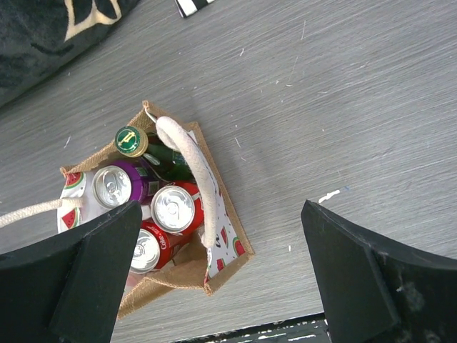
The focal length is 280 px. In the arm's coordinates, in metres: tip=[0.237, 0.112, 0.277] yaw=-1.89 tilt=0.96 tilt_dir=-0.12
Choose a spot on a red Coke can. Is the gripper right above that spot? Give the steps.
Red Coke can: pixel (176, 205)
Where the gripper would land: (273, 197)
Error right in the picture ≈ -0.097 m
Error up in the picture ≈ -0.007 m
Picture right, in the arm's axes = (cos(yaw), sin(yaw)) = (cos(-1.89), sin(-1.89)) = (-0.314, -0.949)
Picture up, in the arm's axes = (-sin(yaw), cos(yaw)) = (0.949, -0.314)
Move = error right × picture right + error up × picture up = -0.097 × (-0.314, -0.949) + (-0.007) × (0.949, -0.314) = (0.024, 0.094) m
New position = tip + move = (0.237, 0.112) + (0.024, 0.094) = (0.261, 0.206) m
Length of the move = √(0.024² + 0.094²) = 0.097 m
Lined up (within 0.02 m)? 0.097 ≥ 0.02, so no
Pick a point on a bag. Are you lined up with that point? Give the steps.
Bag: pixel (216, 264)
Where the gripper would land: (273, 197)
Error right in the picture ≈ -0.050 m
Error up in the picture ≈ -0.070 m
Picture right, in the arm's axes = (cos(yaw), sin(yaw)) = (cos(-1.89), sin(-1.89)) = (-0.314, -0.949)
Picture up, in the arm's axes = (-sin(yaw), cos(yaw)) = (0.949, -0.314)
Move = error right × picture right + error up × picture up = -0.050 × (-0.314, -0.949) + (-0.070) × (0.949, -0.314) = (-0.051, 0.069) m
New position = tip + move = (0.237, 0.112) + (-0.051, 0.069) = (0.186, 0.181) m
Length of the move = √((-0.051)² + 0.069²) = 0.086 m
Lined up (within 0.02 m)? 0.086 ≥ 0.02, so no
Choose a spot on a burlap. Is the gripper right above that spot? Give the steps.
Burlap: pixel (186, 275)
Where the gripper would land: (273, 197)
Error right in the picture ≈ -0.082 m
Error up in the picture ≈ -0.083 m
Picture right, in the arm's axes = (cos(yaw), sin(yaw)) = (cos(-1.89), sin(-1.89)) = (-0.314, -0.949)
Picture up, in the arm's axes = (-sin(yaw), cos(yaw)) = (0.949, -0.314)
Move = error right × picture right + error up × picture up = -0.082 × (-0.314, -0.949) + (-0.083) × (0.949, -0.314) = (-0.053, 0.104) m
New position = tip + move = (0.237, 0.112) + (-0.053, 0.104) = (0.184, 0.216) m
Length of the move = √((-0.053)² + 0.104²) = 0.117 m
Lined up (within 0.02 m)? 0.117 ≥ 0.02, so no
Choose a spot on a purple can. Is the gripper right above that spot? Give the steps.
Purple can: pixel (124, 181)
Where the gripper would land: (273, 197)
Error right in the picture ≈ -0.164 m
Error up in the picture ≈ 0.021 m
Picture right, in the arm's axes = (cos(yaw), sin(yaw)) = (cos(-1.89), sin(-1.89)) = (-0.314, -0.949)
Picture up, in the arm's axes = (-sin(yaw), cos(yaw)) = (0.949, -0.314)
Move = error right × picture right + error up × picture up = -0.164 × (-0.314, -0.949) + 0.021 × (0.949, -0.314) = (0.071, 0.149) m
New position = tip + move = (0.237, 0.112) + (0.071, 0.149) = (0.308, 0.261) m
Length of the move = √(0.071² + 0.149²) = 0.165 m
Lined up (within 0.02 m)? 0.165 ≥ 0.02, so no
